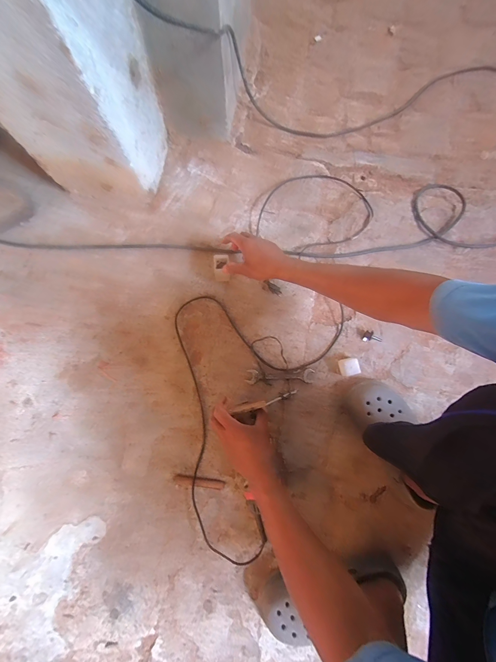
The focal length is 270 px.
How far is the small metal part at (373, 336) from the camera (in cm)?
60.1
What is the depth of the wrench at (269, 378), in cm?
60.2
